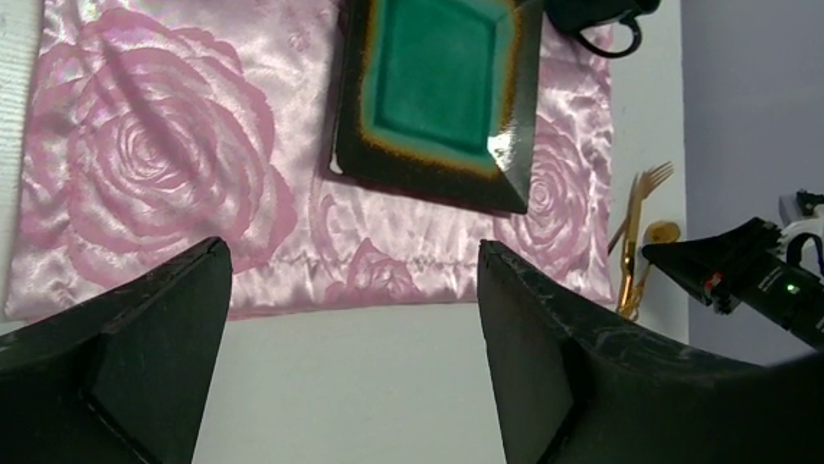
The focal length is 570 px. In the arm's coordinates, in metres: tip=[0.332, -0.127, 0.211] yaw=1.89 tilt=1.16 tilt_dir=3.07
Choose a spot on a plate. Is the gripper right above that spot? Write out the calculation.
Plate: pixel (442, 38)
Going straight down, the gripper lands at: (122, 254)
Error right in the image ≈ 0.231 m
Error up in the image ≈ 0.173 m
Image right, in the arm's axes = (cos(yaw), sin(yaw)) = (cos(1.89), sin(1.89)) = (-0.314, 0.949)
Image up, in the arm's axes = (-sin(yaw), cos(yaw)) = (-0.949, -0.314)
Move = error right × image right + error up × image up = 0.231 × (-0.314, 0.949) + 0.173 × (-0.949, -0.314) = (-0.237, 0.165) m
Goal = tip + move = (0.332, -0.127) + (-0.237, 0.165) = (0.095, 0.038) m
Distance to move = √((-0.237)² + 0.165²) = 0.289 m
Lined up (within 0.02 m)? 0.289 ≥ 0.02, so no
